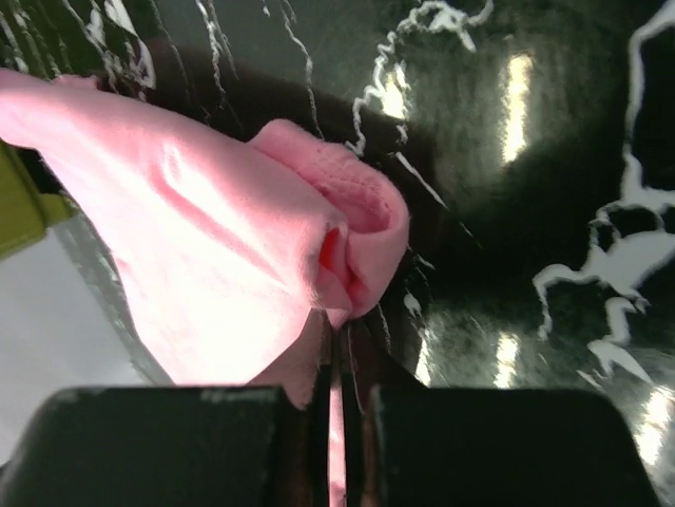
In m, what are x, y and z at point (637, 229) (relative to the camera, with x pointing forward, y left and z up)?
(0.077, -0.055, 0.005)

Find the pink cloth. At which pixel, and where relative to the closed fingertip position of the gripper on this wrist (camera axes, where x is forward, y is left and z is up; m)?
[274, 275], offset (-0.024, 0.019, 0.014)

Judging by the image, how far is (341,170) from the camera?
0.116 metres

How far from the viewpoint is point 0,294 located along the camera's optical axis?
2.090ft

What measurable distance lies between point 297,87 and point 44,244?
710 mm

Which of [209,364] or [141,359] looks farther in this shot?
[141,359]

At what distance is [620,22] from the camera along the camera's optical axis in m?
0.063

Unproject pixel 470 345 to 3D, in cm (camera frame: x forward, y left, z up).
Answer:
(12.4, -3.9, -2.6)

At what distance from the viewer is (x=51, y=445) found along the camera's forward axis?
0.102 feet

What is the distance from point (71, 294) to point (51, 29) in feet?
1.996

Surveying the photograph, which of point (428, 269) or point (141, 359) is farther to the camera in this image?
point (141, 359)

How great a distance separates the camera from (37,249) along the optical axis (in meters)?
0.651

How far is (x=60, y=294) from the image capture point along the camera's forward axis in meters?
0.697

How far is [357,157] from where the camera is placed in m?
0.115

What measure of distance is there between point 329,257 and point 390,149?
0.108ft

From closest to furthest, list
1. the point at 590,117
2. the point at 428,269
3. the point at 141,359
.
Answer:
the point at 590,117, the point at 428,269, the point at 141,359

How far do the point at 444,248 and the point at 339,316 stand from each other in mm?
35

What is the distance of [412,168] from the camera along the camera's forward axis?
10.5 centimetres
